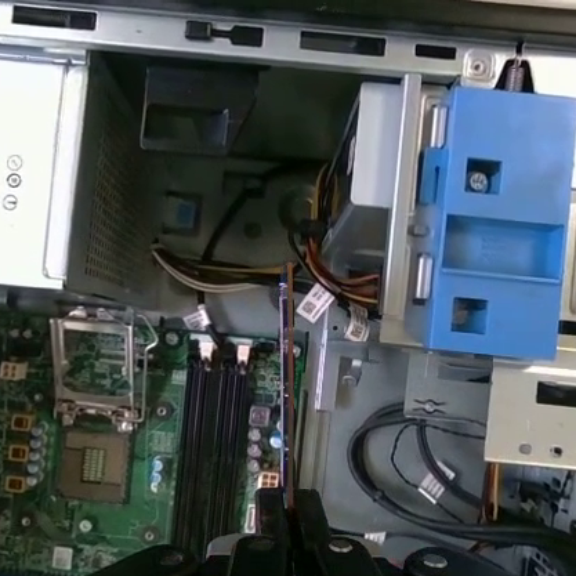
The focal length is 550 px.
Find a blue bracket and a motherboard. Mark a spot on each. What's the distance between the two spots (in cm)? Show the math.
Blue bracket: at (496, 185), depth: about 16.8 cm
Motherboard: at (86, 442), depth: about 32.2 cm
Offset across the image: about 20.5 cm
Depth offset = 32.2 - 16.8 = 15.4 cm
Total distance = sqrt(offset across the image^2 + depth offset^2) = sqrt(20.5^2 + 15.4^2) = 25.6 cm
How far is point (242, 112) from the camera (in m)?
0.182
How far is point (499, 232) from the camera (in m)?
0.171
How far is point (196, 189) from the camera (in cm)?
33.1
